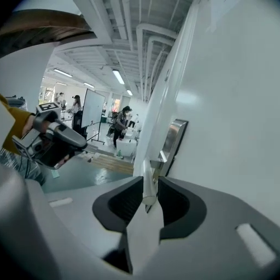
Q1. Could you check which is nearer to the camera, the door handle seen at column 149, row 184 or the lock plate seen at column 173, row 142?
A1. the door handle

Q2. Which is nearer in depth, the spot at column 77, row 118 or the spot at column 117, row 77?
A2. the spot at column 77, row 118

Q3. The spot at column 85, row 123 is how far from the camera? Measure in millimeters. Roughly is fine.
A3. ~1891 mm

